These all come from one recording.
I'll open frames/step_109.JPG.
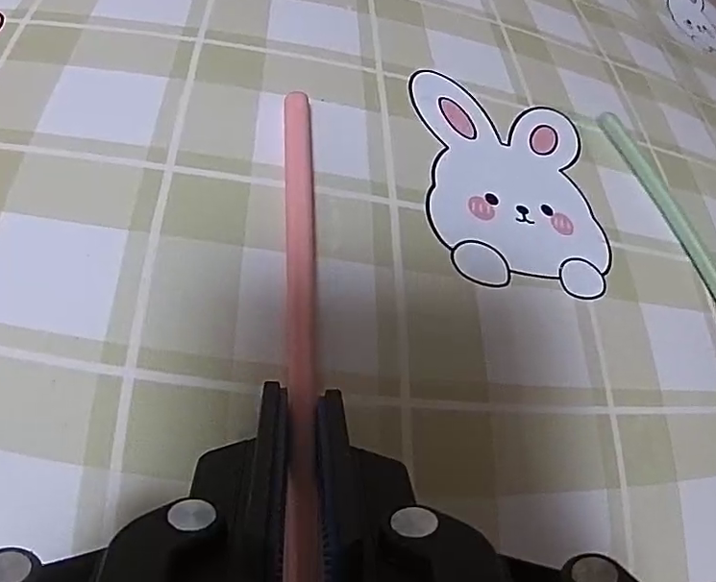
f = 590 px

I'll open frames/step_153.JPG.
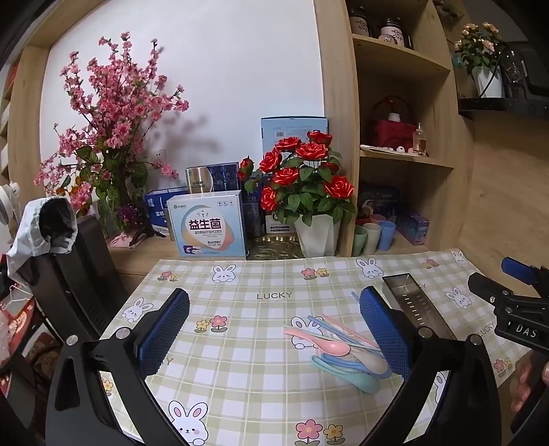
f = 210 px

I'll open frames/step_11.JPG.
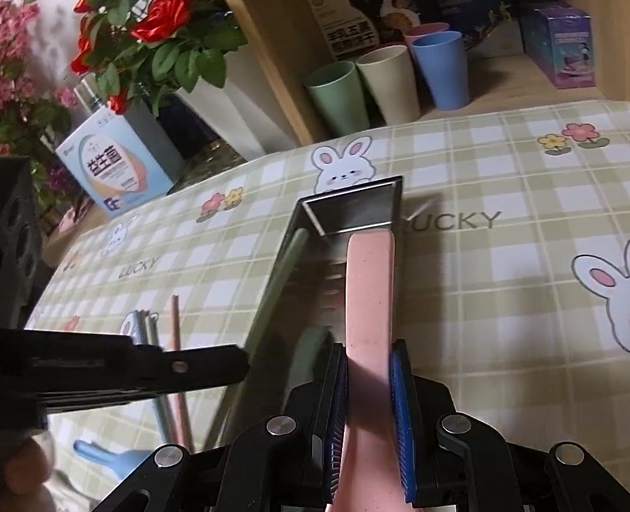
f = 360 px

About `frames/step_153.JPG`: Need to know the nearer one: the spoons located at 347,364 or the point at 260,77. the spoons located at 347,364
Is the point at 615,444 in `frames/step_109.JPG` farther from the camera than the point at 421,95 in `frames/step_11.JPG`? nope
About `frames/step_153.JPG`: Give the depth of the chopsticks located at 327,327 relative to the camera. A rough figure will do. approx. 16 in
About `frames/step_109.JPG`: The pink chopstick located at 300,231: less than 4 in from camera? nope
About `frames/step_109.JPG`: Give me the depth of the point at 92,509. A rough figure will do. approx. 4 in
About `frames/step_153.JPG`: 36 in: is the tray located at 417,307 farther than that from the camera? nope
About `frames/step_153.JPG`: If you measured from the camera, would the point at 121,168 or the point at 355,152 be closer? the point at 355,152
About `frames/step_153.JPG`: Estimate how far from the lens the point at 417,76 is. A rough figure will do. approx. 22 in
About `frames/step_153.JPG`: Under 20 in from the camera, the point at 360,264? nope
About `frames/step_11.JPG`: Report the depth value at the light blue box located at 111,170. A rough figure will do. approx. 27 in
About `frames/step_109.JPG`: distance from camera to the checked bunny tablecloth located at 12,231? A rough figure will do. approx. 5 in
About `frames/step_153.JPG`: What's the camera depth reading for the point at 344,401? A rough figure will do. approx. 10 in
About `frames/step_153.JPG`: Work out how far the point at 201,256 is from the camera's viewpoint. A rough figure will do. approx. 31 in
